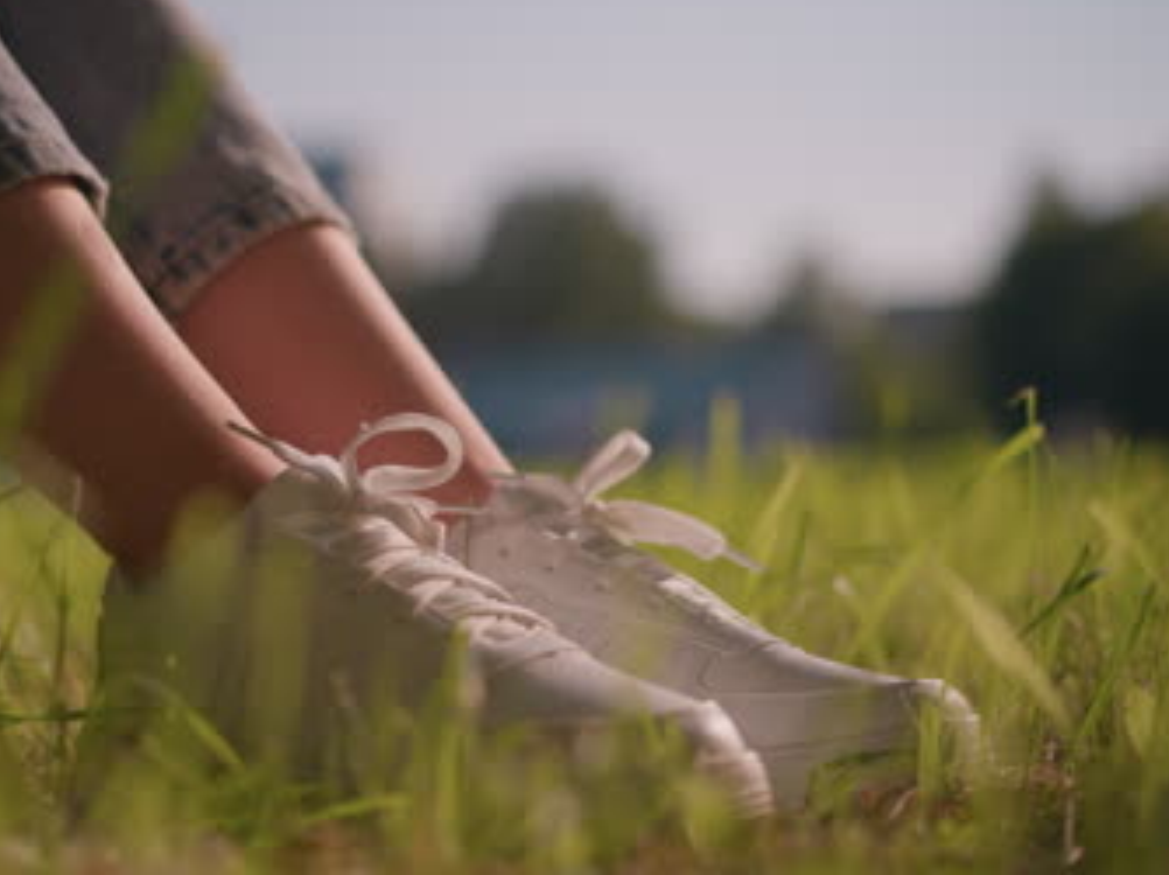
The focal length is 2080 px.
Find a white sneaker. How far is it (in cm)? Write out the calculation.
Position in the image: (369, 628)
Opposite edges: (110, 586), (761, 768)
Span in pixels = sqrt((761 - 110)^2 + (768 - 586)^2) = 676 px
Physical span ≈ 26.1 cm
Distance from the camera = focal length * physical span / span in pixels = 2080 * 26.1 / 676 = 80.3 cm
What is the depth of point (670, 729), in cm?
72.9
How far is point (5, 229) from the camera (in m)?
0.800
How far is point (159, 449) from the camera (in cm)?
81.3
